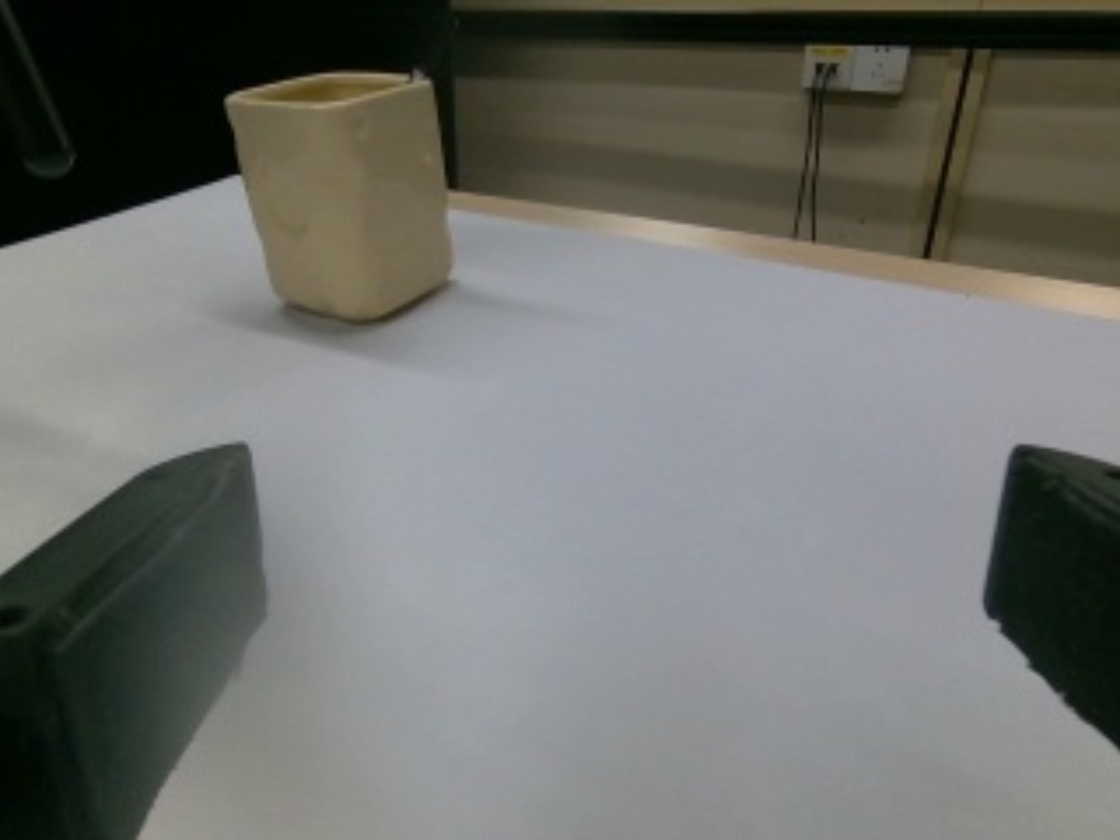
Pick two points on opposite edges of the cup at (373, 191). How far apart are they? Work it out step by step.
True size ≈ 9.5 cm
Opposite edges: (254, 215), (443, 178)
Size in pixels = √((443 − 254)² + (215 − 178)²) = 193 px
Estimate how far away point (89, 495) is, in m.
0.28
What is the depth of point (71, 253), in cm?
51.4
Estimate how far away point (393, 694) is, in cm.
19.8
